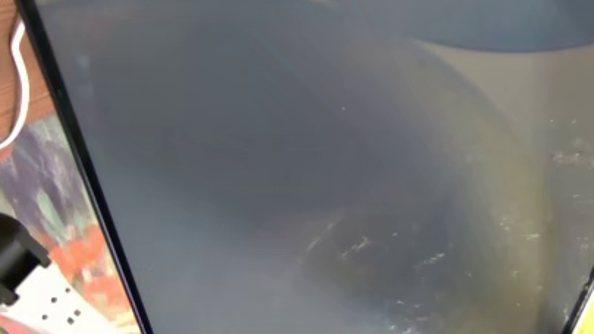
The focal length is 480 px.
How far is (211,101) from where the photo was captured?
6.6cm

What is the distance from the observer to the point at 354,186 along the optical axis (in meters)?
0.070

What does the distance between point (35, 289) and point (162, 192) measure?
0.499 meters

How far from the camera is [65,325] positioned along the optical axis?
20.36 inches

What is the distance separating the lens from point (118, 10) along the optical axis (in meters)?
0.061

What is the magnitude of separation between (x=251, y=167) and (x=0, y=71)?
0.626m

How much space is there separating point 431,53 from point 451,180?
0.019 meters

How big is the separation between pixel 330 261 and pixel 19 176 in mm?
1228

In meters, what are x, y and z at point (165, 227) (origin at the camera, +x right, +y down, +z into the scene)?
(-0.020, 0.009, 0.074)

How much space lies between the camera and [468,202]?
70mm

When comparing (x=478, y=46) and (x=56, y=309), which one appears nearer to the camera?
(x=478, y=46)

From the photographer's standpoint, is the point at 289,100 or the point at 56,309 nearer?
the point at 289,100

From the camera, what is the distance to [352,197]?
71 millimetres

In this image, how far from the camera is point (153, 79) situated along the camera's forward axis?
0.212 feet

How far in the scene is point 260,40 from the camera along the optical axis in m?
0.062

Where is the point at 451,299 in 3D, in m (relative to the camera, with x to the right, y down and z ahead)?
(0.027, 0.023, 0.079)

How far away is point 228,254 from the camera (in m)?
0.077

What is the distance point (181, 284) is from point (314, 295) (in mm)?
22

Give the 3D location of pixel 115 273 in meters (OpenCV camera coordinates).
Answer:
(-0.452, 0.268, 1.223)

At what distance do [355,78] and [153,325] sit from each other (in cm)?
5.6
